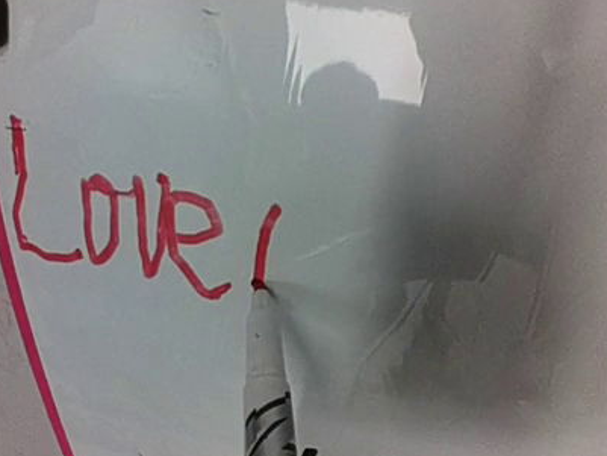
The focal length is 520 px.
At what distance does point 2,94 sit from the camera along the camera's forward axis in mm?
135

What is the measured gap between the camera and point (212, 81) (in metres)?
0.116

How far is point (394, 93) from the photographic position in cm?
10.6

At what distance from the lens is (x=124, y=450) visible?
19.0 centimetres

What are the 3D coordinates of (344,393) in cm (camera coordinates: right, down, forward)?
(1.2, 4.7, 14.4)

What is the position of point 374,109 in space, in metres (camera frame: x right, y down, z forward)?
(0.015, -0.025, 0.109)

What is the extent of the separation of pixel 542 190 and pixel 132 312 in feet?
0.399

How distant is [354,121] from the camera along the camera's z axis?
0.364 ft

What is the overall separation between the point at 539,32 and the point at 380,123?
3.9 cm

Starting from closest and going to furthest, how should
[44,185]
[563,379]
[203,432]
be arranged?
[563,379]
[44,185]
[203,432]

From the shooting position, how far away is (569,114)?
9.7 centimetres

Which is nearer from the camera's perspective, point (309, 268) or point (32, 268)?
point (309, 268)

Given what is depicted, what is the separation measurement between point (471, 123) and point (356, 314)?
56 mm

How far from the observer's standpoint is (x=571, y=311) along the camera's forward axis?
11.4cm

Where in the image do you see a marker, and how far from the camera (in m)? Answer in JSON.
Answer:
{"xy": [264, 384], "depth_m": 0.106}

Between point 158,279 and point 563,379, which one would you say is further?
point 158,279

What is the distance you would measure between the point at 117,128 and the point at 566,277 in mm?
118

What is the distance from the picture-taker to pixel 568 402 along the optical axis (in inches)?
4.92
